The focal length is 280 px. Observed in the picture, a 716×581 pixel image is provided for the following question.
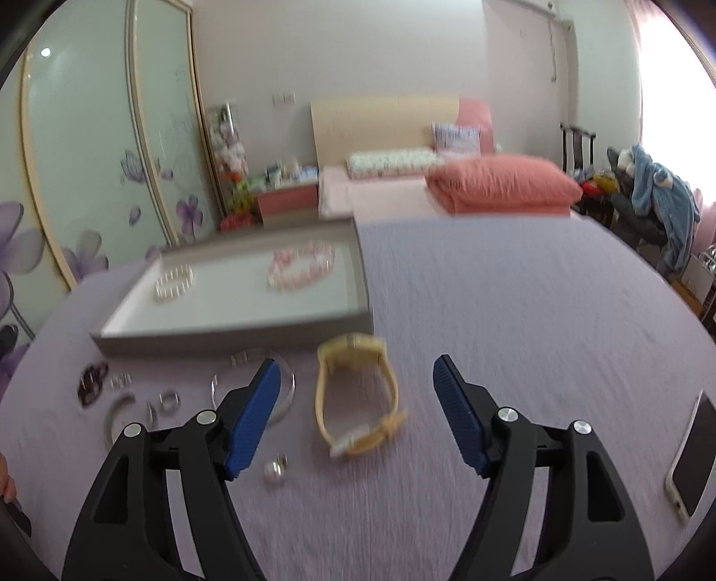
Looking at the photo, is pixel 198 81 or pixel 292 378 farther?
pixel 198 81

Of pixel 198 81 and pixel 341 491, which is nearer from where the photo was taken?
pixel 341 491

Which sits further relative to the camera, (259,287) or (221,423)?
(259,287)

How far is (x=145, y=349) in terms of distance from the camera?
207 mm

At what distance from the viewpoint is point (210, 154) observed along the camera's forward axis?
180.1cm

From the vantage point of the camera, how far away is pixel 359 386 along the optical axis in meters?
0.194

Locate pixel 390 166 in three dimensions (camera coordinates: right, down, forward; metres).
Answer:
(0.209, -0.788, 1.631)

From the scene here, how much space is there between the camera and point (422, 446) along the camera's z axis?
0.150 meters

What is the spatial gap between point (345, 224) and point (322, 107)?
1873 millimetres

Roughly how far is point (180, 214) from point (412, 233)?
1.645 m

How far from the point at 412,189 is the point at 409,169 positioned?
10.47 inches

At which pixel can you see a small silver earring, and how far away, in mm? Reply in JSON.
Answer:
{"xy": [274, 472], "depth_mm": 141}

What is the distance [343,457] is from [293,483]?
36mm

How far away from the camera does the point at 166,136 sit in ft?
3.964

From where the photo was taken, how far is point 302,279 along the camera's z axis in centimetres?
30.9

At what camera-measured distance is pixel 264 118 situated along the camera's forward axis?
5.745 feet

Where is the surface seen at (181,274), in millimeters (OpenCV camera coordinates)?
(-256, -23, 344)

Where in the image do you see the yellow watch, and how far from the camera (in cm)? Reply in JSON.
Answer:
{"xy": [356, 398], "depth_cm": 18.5}

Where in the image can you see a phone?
(694, 456)

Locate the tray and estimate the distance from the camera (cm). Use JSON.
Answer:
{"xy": [233, 338], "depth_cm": 20.2}

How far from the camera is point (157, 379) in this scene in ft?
0.662
